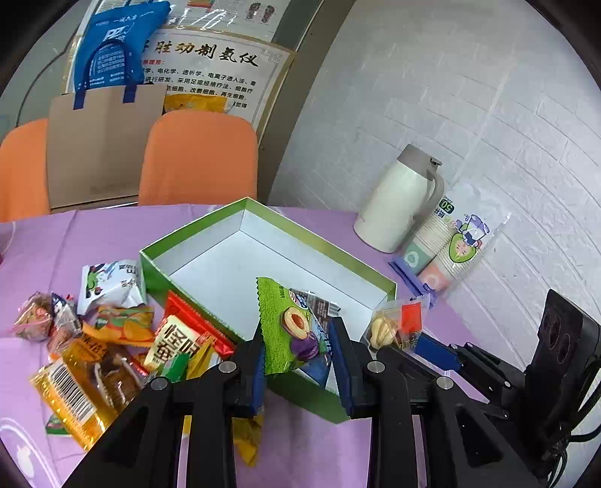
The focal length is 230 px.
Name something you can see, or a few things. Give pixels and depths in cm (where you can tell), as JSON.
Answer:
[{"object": "green box", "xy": [195, 240], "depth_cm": 29.5}, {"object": "green plum snack packet", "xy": [289, 325], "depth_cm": 10.9}, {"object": "purple table", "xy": [56, 240]}, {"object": "white thermos", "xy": [402, 203], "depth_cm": 46.1}, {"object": "paper bag", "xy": [101, 143]}]

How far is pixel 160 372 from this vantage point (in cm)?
15.5

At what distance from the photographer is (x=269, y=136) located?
95.9cm

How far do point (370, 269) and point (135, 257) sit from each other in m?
0.350

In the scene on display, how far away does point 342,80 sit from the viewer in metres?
0.674

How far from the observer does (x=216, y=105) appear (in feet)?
2.391

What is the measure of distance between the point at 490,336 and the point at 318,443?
0.467 meters

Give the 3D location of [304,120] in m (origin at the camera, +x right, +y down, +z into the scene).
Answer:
(0.012, -0.640, 0.890)

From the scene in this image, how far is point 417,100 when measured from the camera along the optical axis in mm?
464

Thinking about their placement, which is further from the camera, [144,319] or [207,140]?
[207,140]

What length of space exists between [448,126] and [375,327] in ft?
1.853

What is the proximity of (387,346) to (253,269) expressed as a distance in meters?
0.245

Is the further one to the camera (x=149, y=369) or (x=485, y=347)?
(x=485, y=347)

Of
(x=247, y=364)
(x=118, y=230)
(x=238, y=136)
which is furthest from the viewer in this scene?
(x=238, y=136)

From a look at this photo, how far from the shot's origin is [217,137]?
57.5 cm

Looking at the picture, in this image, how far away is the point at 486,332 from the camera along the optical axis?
39.6cm

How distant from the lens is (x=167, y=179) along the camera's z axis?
1.782ft

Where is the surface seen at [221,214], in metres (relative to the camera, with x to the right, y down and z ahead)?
(-0.119, -0.073, 0.322)
